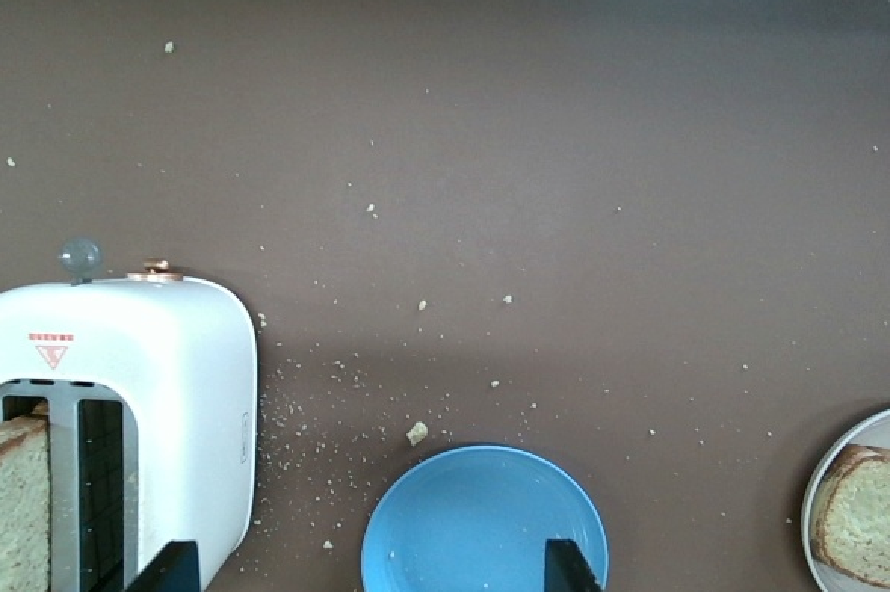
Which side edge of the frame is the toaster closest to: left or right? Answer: Left.
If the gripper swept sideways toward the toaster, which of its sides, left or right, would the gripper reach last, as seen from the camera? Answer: Left.
